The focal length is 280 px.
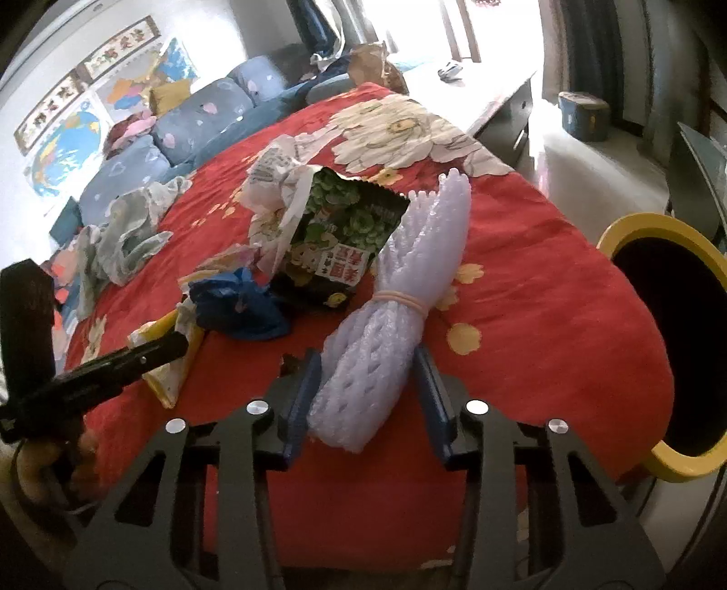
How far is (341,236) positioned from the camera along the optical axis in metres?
0.144

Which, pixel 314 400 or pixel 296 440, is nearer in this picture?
pixel 296 440

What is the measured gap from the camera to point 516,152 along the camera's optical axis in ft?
3.326

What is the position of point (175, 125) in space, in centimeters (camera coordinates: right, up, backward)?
(-167.2, 144.8, -174.7)

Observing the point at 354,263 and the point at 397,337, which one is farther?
the point at 354,263

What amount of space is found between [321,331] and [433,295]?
0.069m

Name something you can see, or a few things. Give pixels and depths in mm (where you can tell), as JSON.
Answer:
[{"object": "green snack bag", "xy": [346, 227], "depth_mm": 143}, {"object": "low white cabinet", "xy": [491, 91], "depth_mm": 737}, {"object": "blue sofa", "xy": [182, 132], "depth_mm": 1799}, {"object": "small blue box", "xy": [584, 114]}, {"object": "yellow-rimmed trash bin", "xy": [668, 336]}]

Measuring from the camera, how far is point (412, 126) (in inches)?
11.16

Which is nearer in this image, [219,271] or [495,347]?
[495,347]

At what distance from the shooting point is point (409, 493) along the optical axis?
0.306 feet

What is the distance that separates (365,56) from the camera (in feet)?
2.437

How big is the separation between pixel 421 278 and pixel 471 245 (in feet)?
0.194

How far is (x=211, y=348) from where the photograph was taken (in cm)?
18.3

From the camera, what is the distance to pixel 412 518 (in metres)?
0.086

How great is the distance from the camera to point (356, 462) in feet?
0.357

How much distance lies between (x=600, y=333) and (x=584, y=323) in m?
0.010

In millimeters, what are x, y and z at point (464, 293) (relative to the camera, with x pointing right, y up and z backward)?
(54, -2, -144)

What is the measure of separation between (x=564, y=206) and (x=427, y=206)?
3.595 ft
